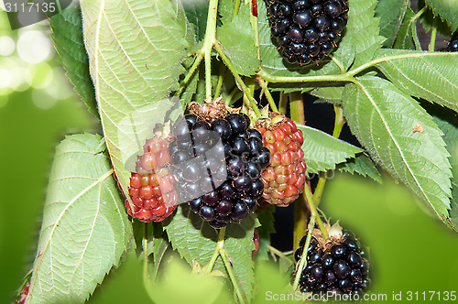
**What's the depth of the leaf underside seen at 400,138 in this frame? Reply in plain English.**
It's about 13.7 centimeters away.

**Let me know the depth of point 196,195. Reply in plain English.**
Depth: 10.4 centimeters.

**Is the green stem seen at 237,78 at a shallower depth than point 398,204? Answer yes or no.**
yes

**Find the distance between point 234,2 and the camera. Reply in plain English.**
About 13.1 centimeters.

